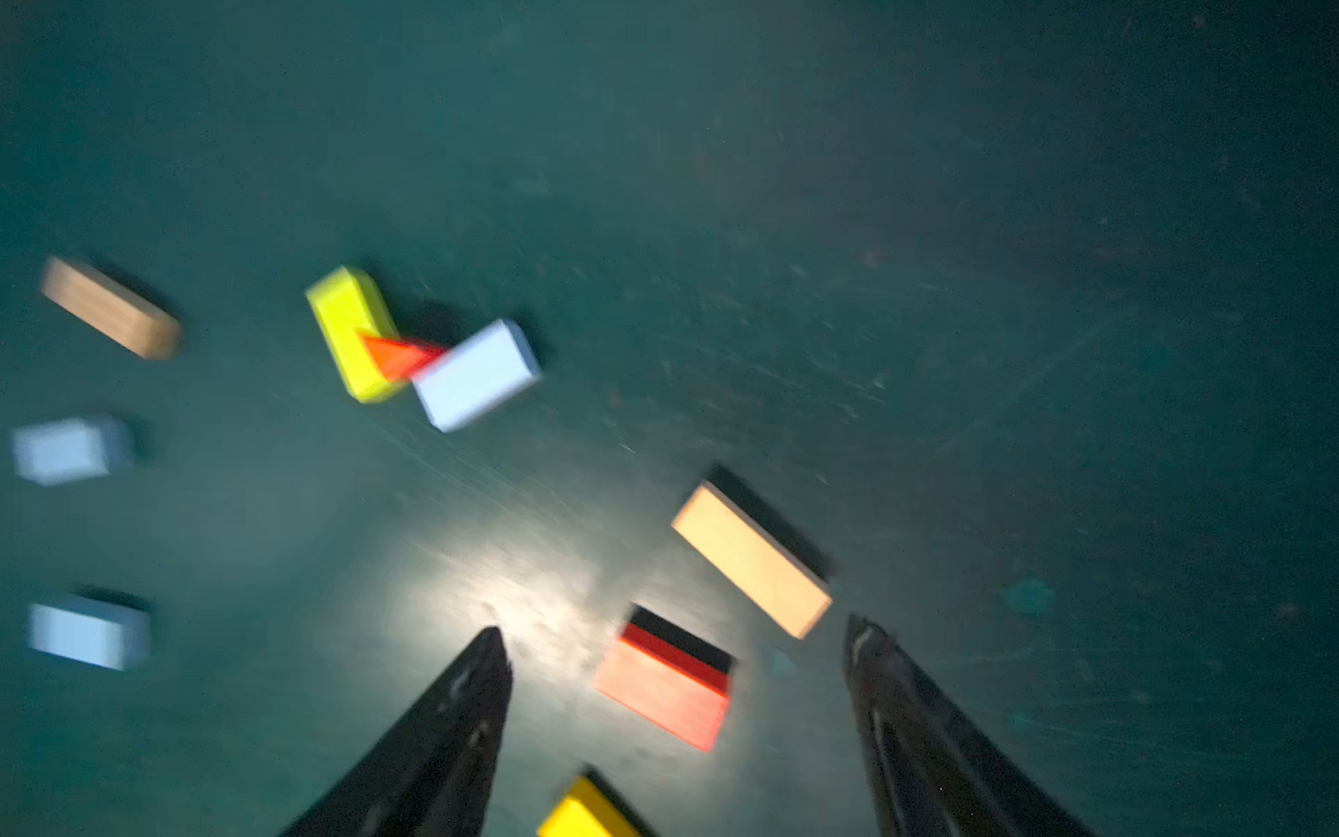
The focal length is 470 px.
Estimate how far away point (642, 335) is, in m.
0.249
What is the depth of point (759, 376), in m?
0.237
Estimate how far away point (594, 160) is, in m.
0.253
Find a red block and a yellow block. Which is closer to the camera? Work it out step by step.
Red block: pixel (648, 675), depth ≈ 23.6 cm
Yellow block: pixel (346, 298), depth ≈ 26.2 cm
Compare the depths: 23.6 < 26.2
Answer: red block
